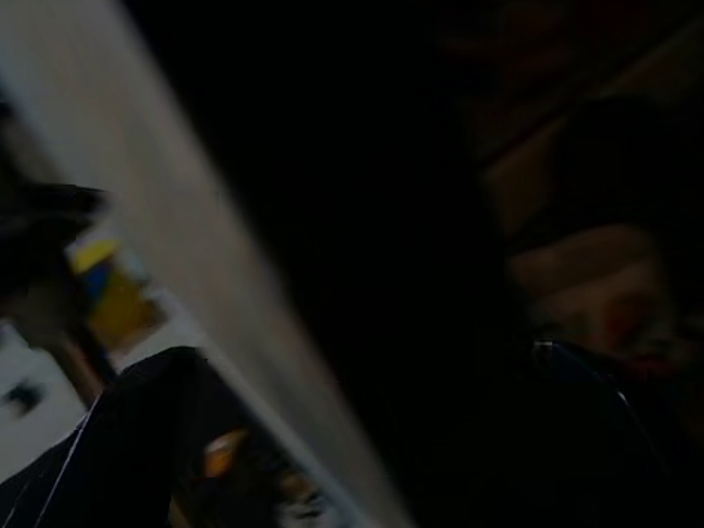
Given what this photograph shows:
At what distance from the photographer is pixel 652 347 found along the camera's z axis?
35.43 inches

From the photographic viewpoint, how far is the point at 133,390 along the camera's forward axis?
0.276ft

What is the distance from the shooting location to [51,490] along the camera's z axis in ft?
0.219

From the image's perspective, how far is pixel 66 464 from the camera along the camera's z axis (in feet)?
0.230

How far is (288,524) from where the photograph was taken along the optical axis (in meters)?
0.999

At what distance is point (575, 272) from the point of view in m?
0.897

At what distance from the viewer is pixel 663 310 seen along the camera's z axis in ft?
2.959

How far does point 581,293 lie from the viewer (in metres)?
0.872

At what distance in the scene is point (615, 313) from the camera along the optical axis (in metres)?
0.879
